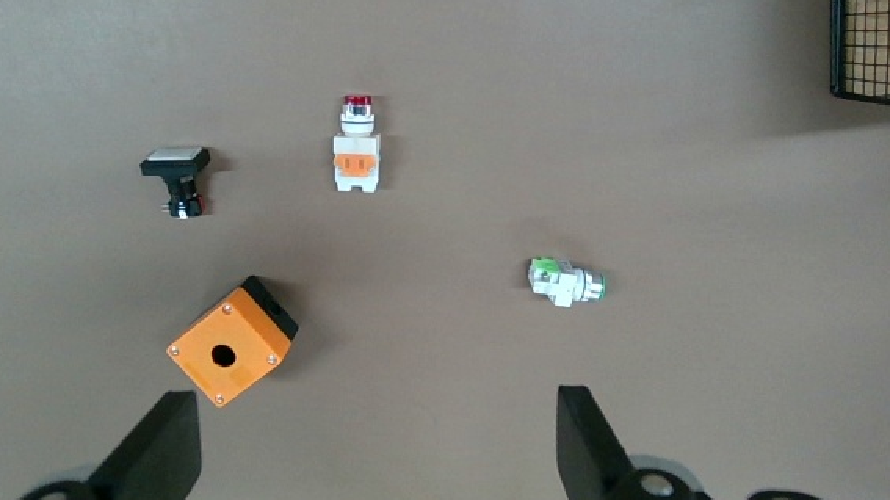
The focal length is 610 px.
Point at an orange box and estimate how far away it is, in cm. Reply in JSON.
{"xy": [234, 339], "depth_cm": 51.8}
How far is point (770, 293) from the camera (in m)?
0.55
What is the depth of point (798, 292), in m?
0.55
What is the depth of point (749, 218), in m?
0.54
